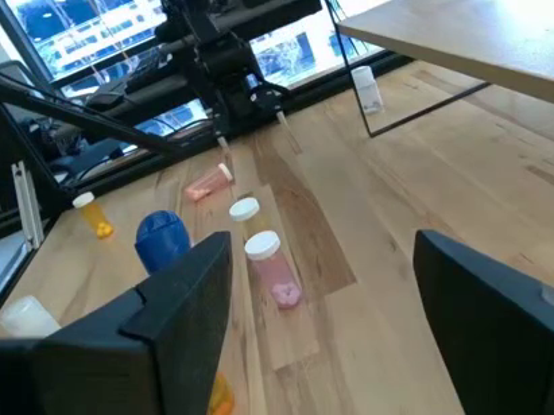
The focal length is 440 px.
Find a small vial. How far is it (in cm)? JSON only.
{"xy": [84, 204], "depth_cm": 57.6}
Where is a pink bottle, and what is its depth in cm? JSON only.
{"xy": [263, 244], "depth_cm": 32.6}
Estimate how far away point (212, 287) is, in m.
0.085
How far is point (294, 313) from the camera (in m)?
0.340
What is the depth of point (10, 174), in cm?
71.8
